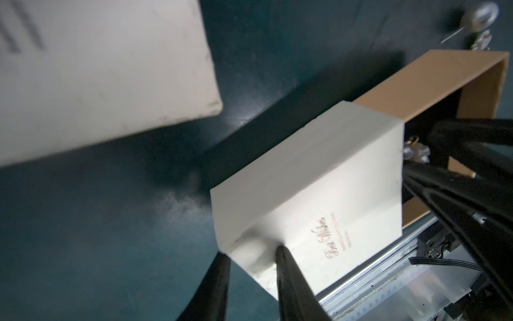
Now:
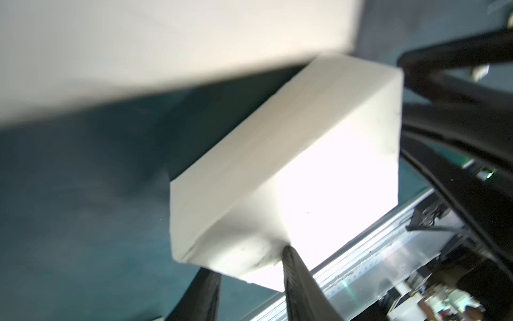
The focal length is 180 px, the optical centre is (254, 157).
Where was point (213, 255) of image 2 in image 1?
moved
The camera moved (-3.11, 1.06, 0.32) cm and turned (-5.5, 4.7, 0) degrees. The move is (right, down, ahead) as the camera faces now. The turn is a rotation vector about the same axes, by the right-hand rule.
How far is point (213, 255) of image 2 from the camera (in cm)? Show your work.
Match in image 1: it moved, so can't triangulate
Estimated depth: about 6.8 cm
